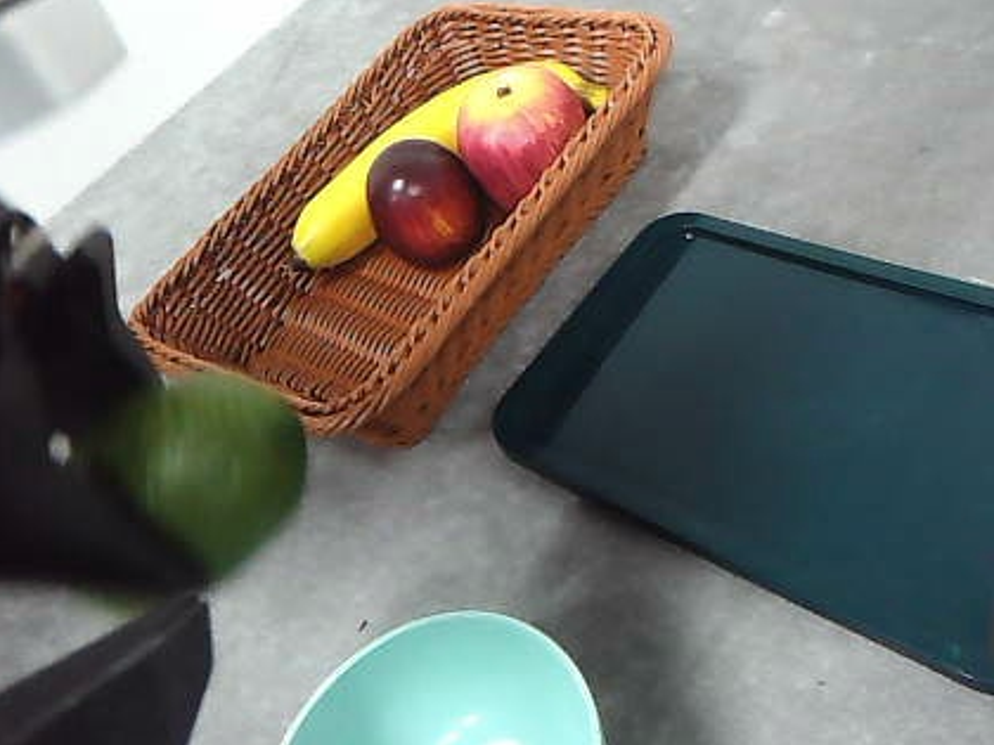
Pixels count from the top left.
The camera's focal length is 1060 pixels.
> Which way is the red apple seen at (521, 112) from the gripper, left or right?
left
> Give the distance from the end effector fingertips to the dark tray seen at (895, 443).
about 12.7in
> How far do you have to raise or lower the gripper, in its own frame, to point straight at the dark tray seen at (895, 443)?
4.3in down
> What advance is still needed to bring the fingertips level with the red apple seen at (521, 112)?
about 17.5in
